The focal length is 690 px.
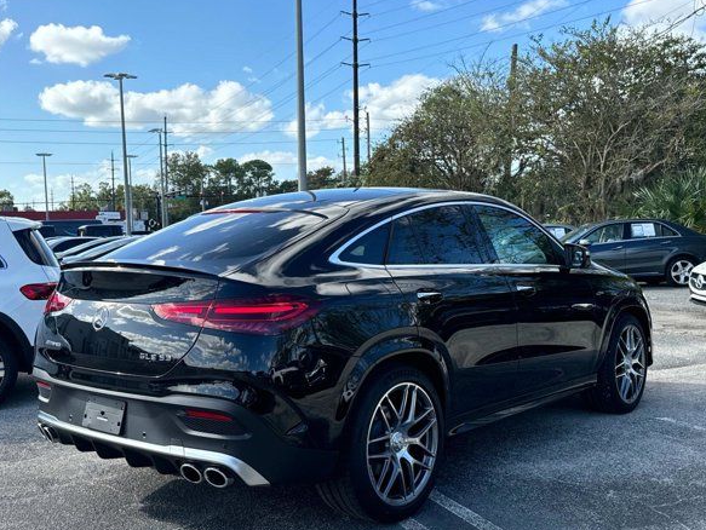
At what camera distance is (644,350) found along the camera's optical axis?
570 centimetres

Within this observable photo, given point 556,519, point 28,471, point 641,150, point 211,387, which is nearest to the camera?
point 211,387

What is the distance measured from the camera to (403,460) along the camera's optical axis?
11.7 feet

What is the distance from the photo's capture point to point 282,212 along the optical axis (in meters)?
3.90

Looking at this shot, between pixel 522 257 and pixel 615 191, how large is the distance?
1925cm

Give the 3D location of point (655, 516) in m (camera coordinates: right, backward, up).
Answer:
(1.58, -3.61, -1.31)

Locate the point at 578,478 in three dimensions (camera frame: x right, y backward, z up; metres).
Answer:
(1.34, -4.11, -1.27)

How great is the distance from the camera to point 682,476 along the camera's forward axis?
13.7 feet

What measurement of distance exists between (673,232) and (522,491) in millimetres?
12222

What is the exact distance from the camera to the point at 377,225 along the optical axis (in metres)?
3.72

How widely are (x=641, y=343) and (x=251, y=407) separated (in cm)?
384

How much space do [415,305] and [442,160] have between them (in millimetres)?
29229

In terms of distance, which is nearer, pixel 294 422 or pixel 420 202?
pixel 294 422

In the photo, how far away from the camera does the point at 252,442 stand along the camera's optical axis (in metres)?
2.98

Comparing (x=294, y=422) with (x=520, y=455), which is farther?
(x=520, y=455)

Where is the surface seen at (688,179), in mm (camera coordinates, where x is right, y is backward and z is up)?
(9351, -19473, 2378)

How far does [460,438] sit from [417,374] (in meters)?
1.51

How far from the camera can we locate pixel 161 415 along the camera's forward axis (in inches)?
121

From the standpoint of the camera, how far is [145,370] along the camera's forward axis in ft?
10.3

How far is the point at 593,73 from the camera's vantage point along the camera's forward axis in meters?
20.7

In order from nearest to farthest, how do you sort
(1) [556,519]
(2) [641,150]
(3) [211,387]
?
(3) [211,387], (1) [556,519], (2) [641,150]

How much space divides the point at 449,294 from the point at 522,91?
1979cm

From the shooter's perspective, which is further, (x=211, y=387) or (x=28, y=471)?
(x=28, y=471)
